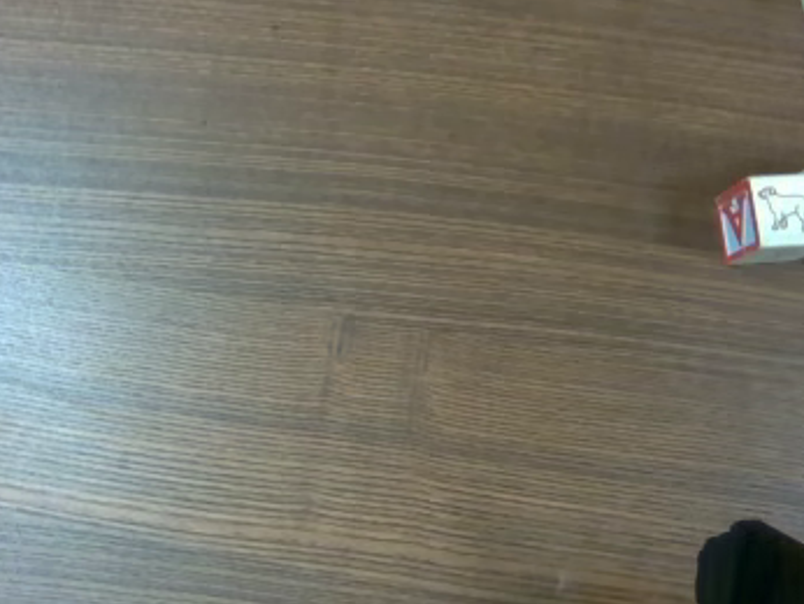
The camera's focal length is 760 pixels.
1. What's the distance between the gripper's fingertips and the pale wooden cube near (777, 226)? Tell me briefly.
Close to 259 mm.
